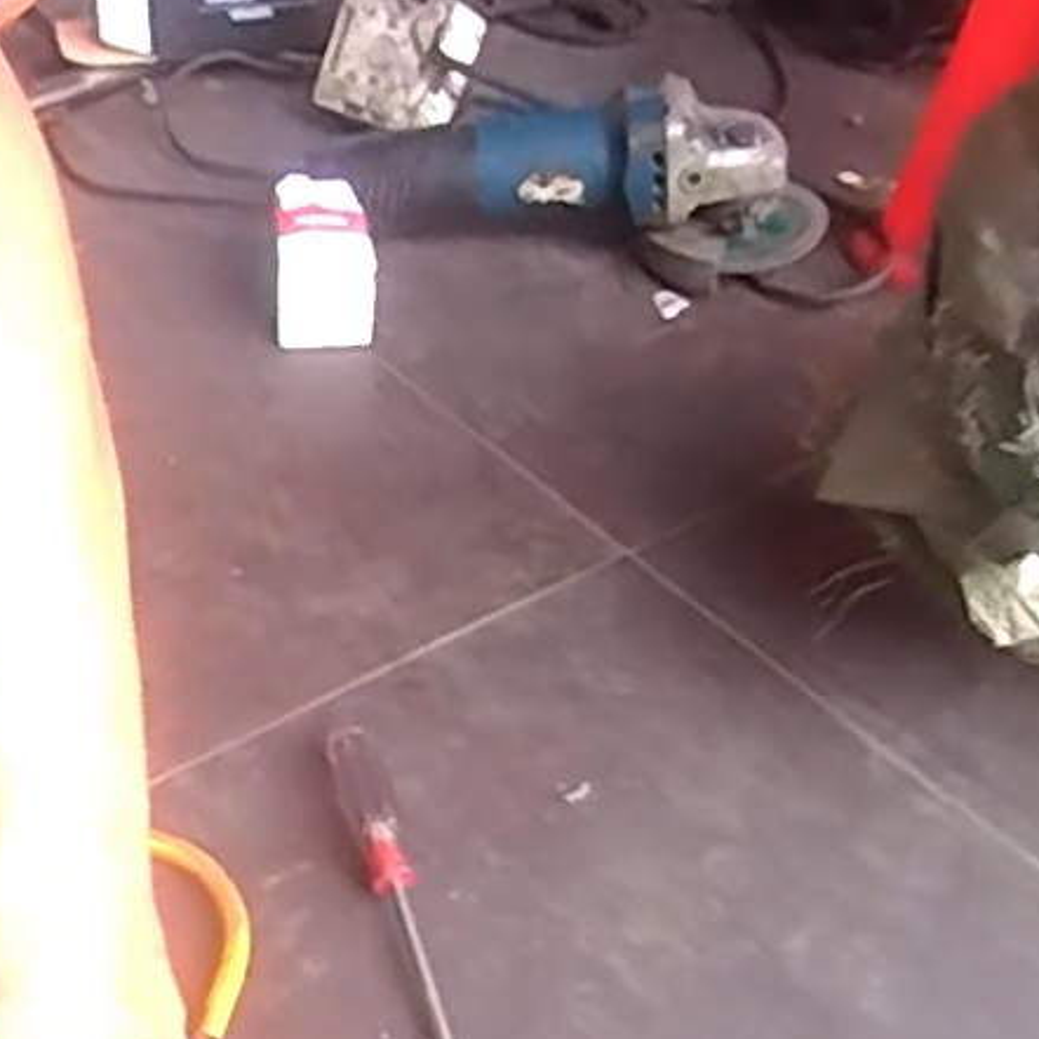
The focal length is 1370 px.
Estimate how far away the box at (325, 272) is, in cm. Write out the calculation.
Edge pixels: (324, 177), (326, 350)
Real span ≈ 9.6 cm
Span in pixels = √((326 - 324)² + (350 - 177)²) = 173 px
Distance = focal length · real span / span in pixels = 1370 · 9.6 / 173 = 76.0 cm
